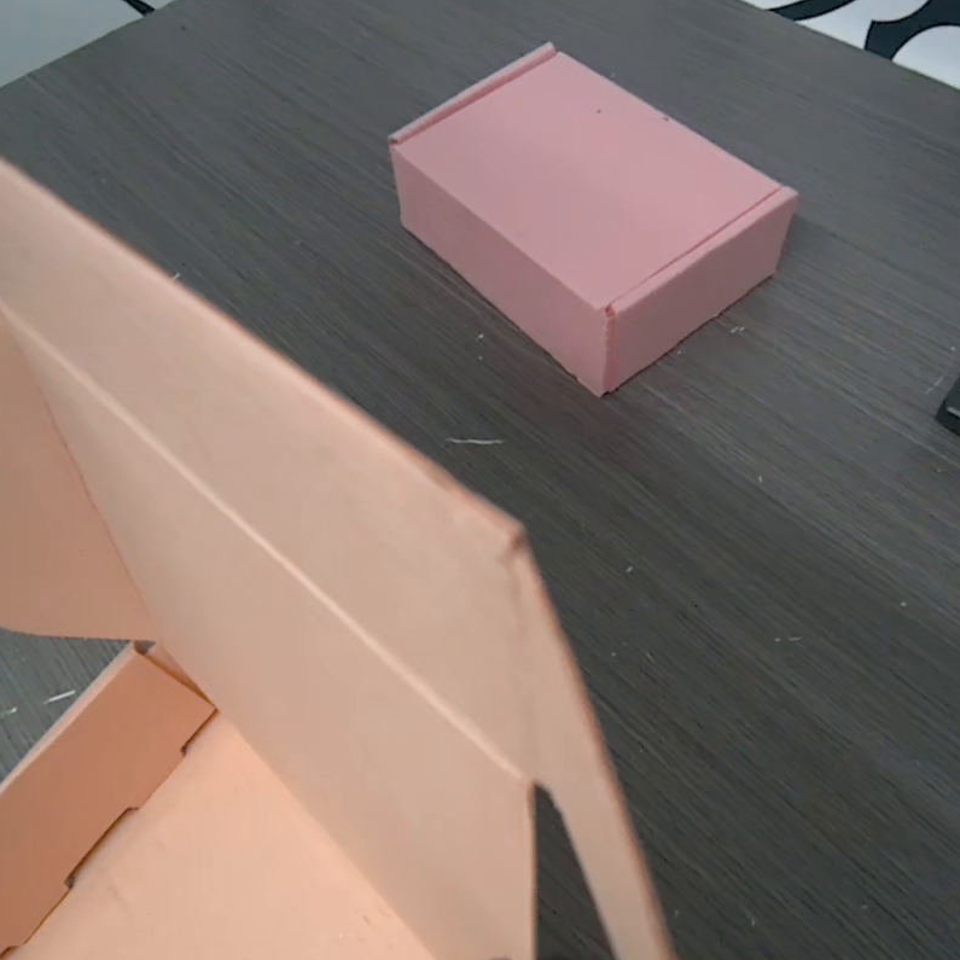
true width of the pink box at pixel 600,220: 4.4 inches.
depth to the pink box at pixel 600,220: 13.1 inches.
